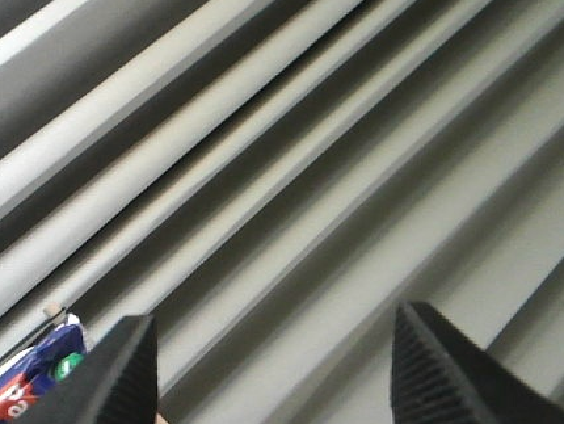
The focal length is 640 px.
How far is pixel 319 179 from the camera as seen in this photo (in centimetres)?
89.1

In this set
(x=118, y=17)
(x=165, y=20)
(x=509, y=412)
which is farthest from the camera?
(x=165, y=20)

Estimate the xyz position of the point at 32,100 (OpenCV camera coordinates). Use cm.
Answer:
(-30.3, -13.6, 78.3)

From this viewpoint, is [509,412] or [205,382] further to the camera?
[205,382]

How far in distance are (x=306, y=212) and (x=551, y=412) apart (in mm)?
790

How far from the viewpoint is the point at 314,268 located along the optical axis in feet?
2.942

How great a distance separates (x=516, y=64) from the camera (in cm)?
101.8

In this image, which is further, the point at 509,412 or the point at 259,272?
the point at 259,272

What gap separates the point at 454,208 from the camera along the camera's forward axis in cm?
92.7

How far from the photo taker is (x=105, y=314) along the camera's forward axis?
0.785 meters

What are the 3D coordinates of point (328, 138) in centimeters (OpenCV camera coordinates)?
(6.4, -10.0, 87.3)

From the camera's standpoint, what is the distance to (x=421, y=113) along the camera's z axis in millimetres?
929

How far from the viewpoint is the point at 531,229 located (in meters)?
0.960

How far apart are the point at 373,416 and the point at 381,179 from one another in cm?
32.5

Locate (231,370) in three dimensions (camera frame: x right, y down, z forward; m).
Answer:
(-0.066, 0.207, 0.851)

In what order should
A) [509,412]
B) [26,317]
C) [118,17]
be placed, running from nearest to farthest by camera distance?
[509,412], [26,317], [118,17]

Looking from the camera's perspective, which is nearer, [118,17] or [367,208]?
[118,17]

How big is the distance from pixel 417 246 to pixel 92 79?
1.623ft

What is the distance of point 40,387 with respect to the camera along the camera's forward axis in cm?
31.1

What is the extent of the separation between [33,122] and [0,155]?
55 millimetres

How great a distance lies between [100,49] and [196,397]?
464 millimetres

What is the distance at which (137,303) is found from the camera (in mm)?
788

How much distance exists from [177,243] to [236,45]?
0.289 meters
